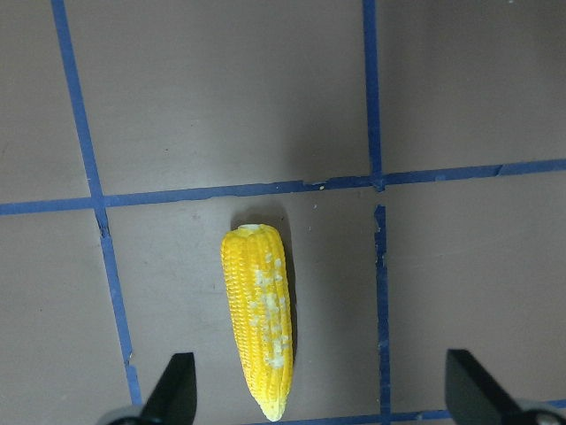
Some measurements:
the corn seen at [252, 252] lateral position vs fingertips ... Left by 1.5 inches
gripper-frame vertical shift to the corn ... Up by 0.4 inches
range to the corn ... 12.5 inches
